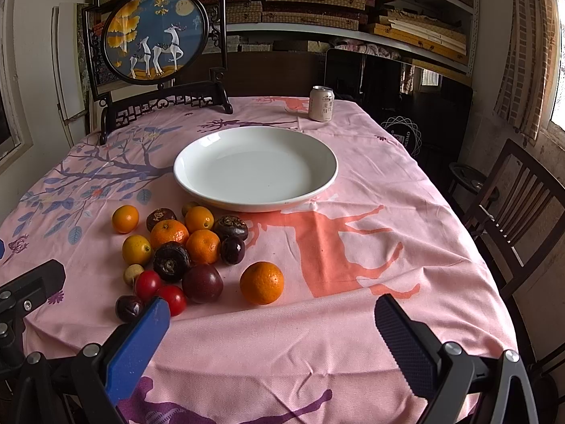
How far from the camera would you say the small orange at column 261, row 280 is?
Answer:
20.9 cm
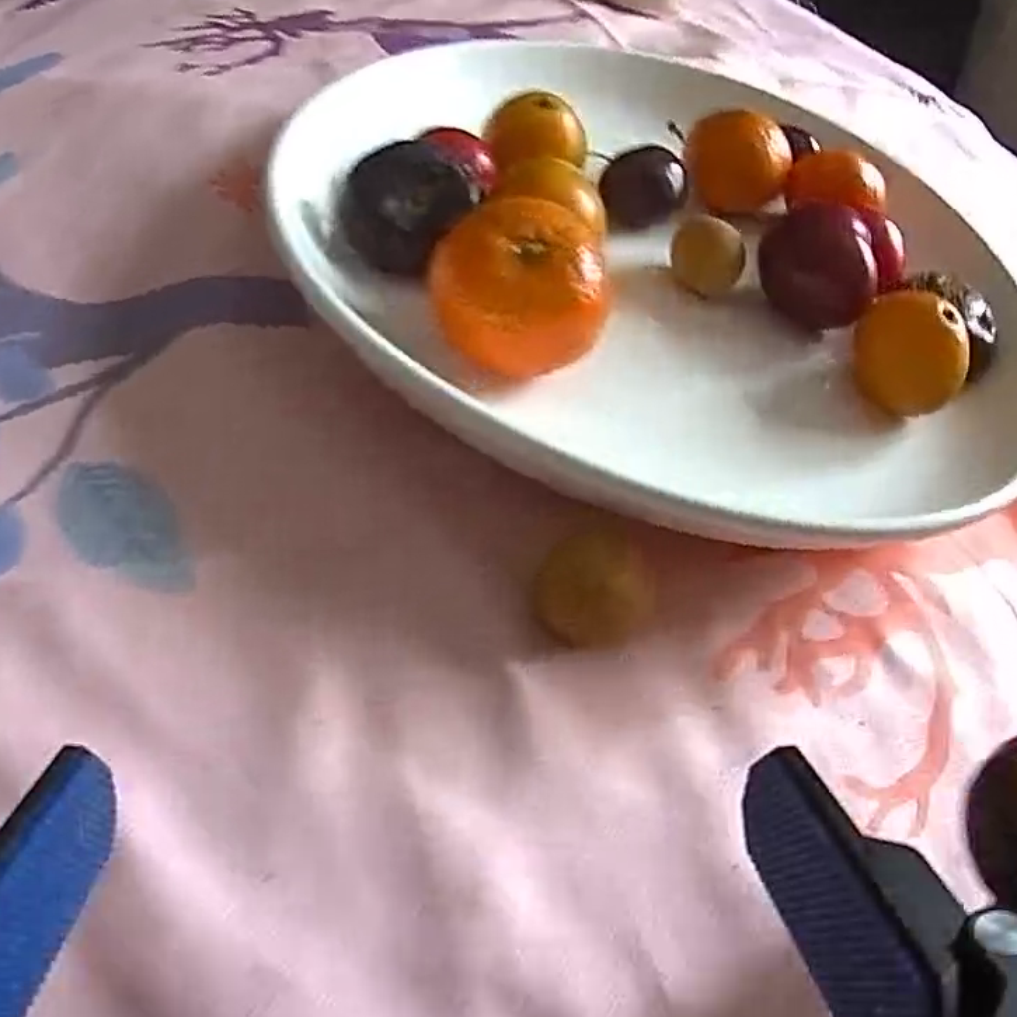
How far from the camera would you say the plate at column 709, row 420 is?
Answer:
21.8 cm
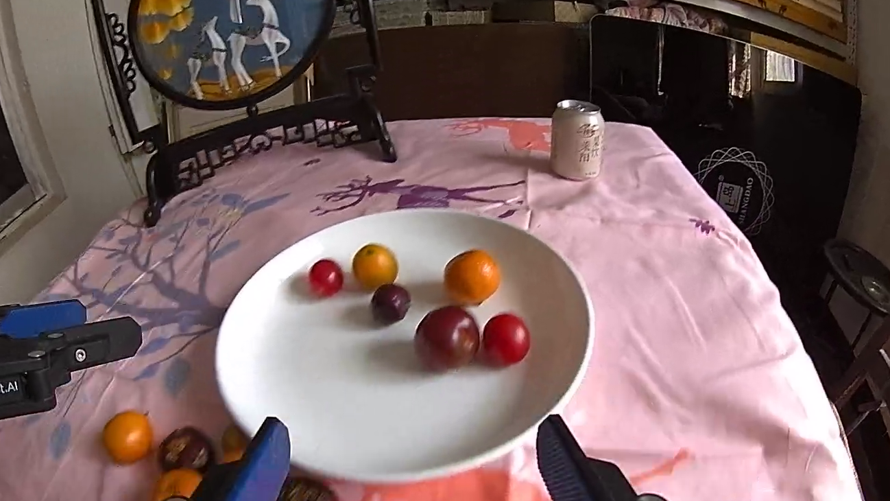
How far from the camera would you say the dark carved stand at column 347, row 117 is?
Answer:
57.9 cm
